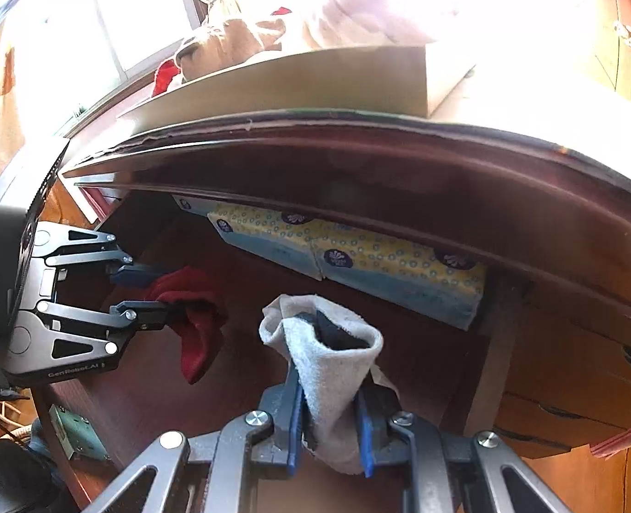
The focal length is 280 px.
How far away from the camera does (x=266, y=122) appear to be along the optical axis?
138 millimetres

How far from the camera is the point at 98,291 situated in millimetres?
285

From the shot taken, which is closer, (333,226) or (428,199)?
(428,199)

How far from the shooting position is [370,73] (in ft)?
0.322

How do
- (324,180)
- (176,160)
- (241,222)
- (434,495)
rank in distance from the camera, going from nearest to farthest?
(434,495), (324,180), (176,160), (241,222)

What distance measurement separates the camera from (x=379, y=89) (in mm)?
102

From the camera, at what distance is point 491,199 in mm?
95

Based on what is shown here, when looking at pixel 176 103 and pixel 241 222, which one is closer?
pixel 176 103

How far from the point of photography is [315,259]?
0.805 ft

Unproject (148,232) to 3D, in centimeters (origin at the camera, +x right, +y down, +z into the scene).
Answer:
(-23.9, -4.1, 35.6)

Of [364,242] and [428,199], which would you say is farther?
[364,242]

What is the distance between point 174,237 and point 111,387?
215 mm

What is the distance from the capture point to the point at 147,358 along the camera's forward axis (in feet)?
0.795

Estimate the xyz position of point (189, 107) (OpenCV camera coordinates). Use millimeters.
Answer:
(-89, -108, 167)

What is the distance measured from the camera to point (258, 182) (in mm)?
167

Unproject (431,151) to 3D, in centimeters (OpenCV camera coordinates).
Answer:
(4.4, -4.2, 9.9)

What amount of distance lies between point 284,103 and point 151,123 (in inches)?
6.20

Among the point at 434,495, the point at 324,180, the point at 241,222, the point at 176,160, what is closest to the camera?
the point at 434,495

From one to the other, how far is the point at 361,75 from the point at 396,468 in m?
0.140

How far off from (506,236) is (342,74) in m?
0.100

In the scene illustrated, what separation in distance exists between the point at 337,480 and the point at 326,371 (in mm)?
134

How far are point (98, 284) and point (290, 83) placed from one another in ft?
1.092

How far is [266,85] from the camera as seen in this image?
0.127 meters
